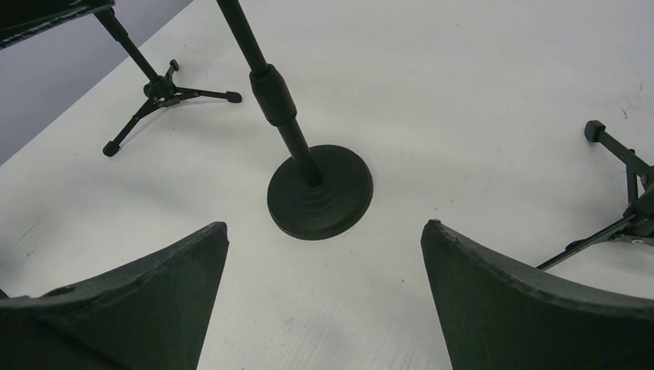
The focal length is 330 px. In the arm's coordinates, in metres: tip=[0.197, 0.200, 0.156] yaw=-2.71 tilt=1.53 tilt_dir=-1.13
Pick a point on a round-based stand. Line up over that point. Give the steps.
Round-based stand: pixel (314, 212)
Going straight down, the gripper lands at: (376, 317)
Gap right in the picture ≈ -0.051 m
Gap up in the picture ≈ 0.098 m
Picture right, in the arm's axes = (cos(yaw), sin(yaw)) = (cos(-2.71), sin(-2.71)) = (-0.908, -0.418)
Picture up, in the arm's axes = (-sin(yaw), cos(yaw)) = (0.418, -0.908)
Move = gap right × picture right + gap up × picture up = -0.051 × (-0.908, -0.418) + 0.098 × (0.418, -0.908) = (0.087, -0.068) m
New position = tip + move = (0.197, 0.200) + (0.087, -0.068) = (0.284, 0.132) m
Length of the move = √(0.087² + (-0.068)²) = 0.110 m
Lined up already (within 0.02 m)? 0.110 ≥ 0.02, so no
